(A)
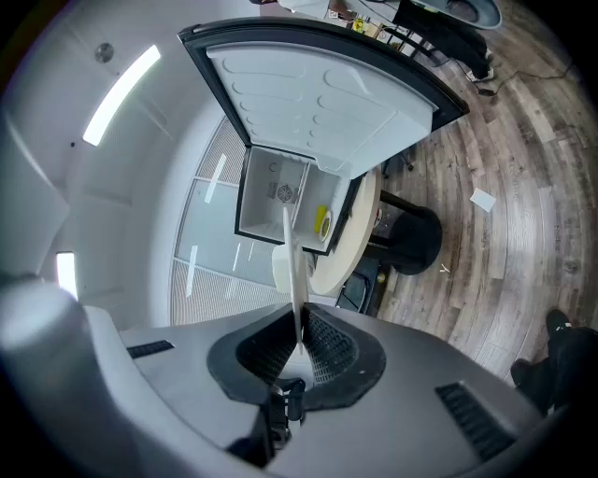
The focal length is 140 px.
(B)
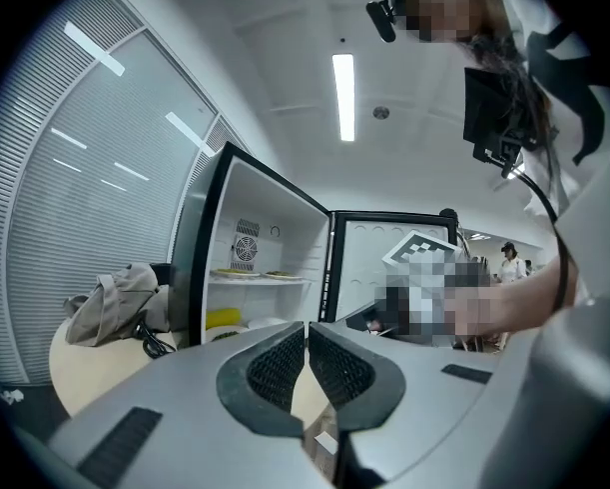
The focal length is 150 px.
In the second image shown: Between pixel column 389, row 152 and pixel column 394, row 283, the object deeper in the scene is pixel column 389, row 152.
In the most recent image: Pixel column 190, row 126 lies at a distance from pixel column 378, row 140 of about 2.97 metres.
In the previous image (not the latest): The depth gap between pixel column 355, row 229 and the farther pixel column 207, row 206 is 1.11 metres.
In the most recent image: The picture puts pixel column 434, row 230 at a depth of 0.39 metres.
